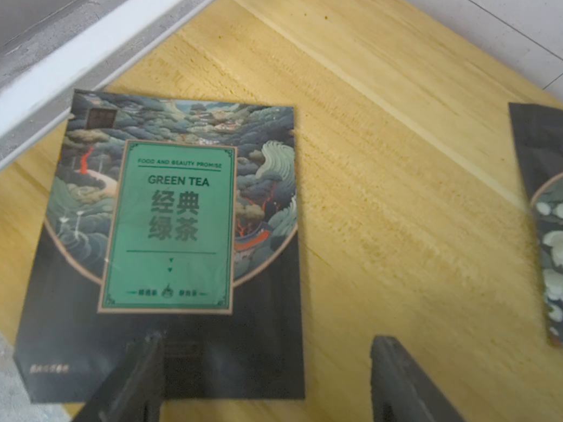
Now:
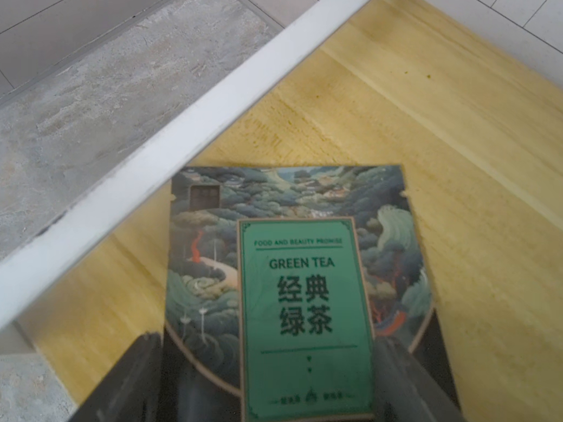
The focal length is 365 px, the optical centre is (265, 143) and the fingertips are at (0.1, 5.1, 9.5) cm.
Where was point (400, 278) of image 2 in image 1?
[271, 203]
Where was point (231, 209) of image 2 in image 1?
[123, 130]
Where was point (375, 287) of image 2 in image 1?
[244, 207]
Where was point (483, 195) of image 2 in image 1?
[365, 118]
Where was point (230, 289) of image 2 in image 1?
[108, 196]
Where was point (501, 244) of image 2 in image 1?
[377, 158]
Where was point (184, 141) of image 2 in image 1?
[72, 65]
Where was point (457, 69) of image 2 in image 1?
[353, 11]
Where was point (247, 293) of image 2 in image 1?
[122, 201]
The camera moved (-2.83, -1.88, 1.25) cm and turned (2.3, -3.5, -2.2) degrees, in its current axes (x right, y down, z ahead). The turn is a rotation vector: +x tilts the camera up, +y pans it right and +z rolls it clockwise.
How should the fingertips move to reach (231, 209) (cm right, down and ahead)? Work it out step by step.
Same point in image 1: (123, 130)
Lens distortion: small
With the camera's turn undone = (123, 130) rotated by (-2.3, 3.5, 2.2) degrees = (149, 140)
Parallax in x = 149 - 231 = -82 px
Pixels from centre = 149 - 265 = -116 px
Depth = (focal length × move right - pixels from centre × move ahead) / parallax = (365 × (-2.83) - (-116) × 1.25) / (-82) = (-1032.95 - (-145)) / (-82) = -887.95 / (-82) = 10.8 cm
Right of the camera ≈ -1.0 cm
Down from the camera ≈ 1.8 cm
From the fingertips = (right, down, depth) - fingertips = (-1.0, 1.8, 10.8) - (0.1, 5.1, 9.5) = (-1.1, -3.3, 1.3) cm
If I closed now, would that point be between the fingertips? no
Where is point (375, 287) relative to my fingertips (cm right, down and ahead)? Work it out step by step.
Same point in image 1: (244, 207)
Lens distortion: small
With the camera's turn undone = (244, 207) rotated by (-2.3, 3.5, 2.2) degrees = (264, 222)
Parallax in x = 264 - 375 = -111 px
Pixels from centre = 264 - 265 = -1 px
Depth = (focal length × move right - pixels from centre × move ahead) / parallax = (365 × (-2.83) - (-1) × 1.25) / (-111) = (-1032.95 - (-1.25)) / (-111) = -1031.7 / (-111) = 9.3 cm
Right of the camera ≈ 2.8 cm
Down from the camera ≈ 3.4 cm
From the fingertips = (right, down, depth) - fingertips = (2.8, 3.4, 9.3) - (0.1, 5.1, 9.5) = (2.7, -1.7, -0.2) cm
If I closed now, would that point be between the fingertips? maybe
